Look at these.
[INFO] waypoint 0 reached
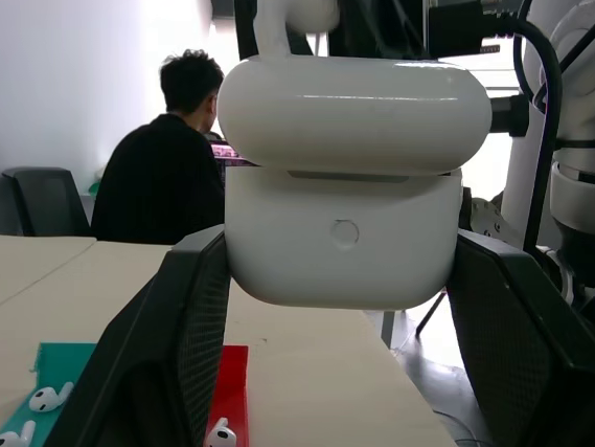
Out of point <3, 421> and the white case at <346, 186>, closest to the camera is the white case at <346, 186>.
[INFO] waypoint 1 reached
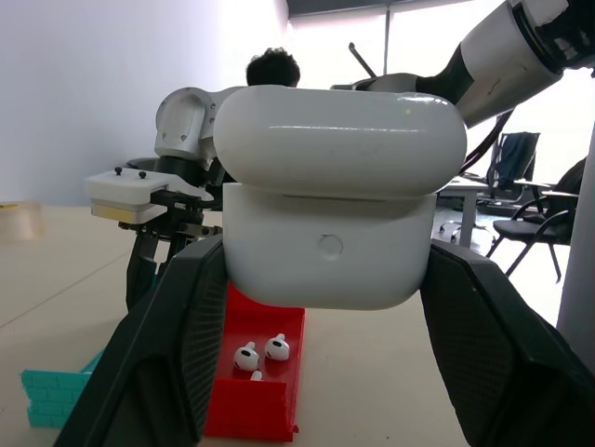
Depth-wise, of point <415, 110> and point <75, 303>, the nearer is point <415, 110>.
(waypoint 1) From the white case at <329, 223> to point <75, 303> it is 36.4 centimetres.
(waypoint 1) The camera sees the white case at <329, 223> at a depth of 8.3 centimetres.
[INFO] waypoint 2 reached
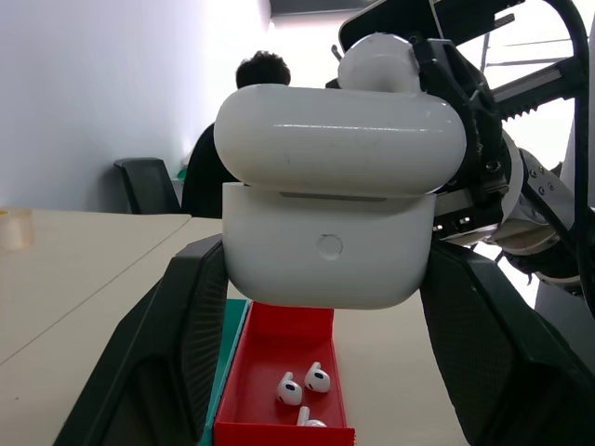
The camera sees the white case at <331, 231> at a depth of 8.3 centimetres.
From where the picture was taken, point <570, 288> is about 24.8 centimetres away.
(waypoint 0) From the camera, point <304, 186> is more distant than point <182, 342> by 2.1 centimetres.
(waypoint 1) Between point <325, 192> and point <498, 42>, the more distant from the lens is point <498, 42>.
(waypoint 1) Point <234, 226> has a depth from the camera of 8.6 centimetres.
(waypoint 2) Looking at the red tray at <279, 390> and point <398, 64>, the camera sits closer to point <398, 64>.
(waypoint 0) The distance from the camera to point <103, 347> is 6.3 centimetres.
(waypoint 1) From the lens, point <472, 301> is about 6.9 centimetres away.
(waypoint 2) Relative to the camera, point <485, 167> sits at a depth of 12.3 centimetres.
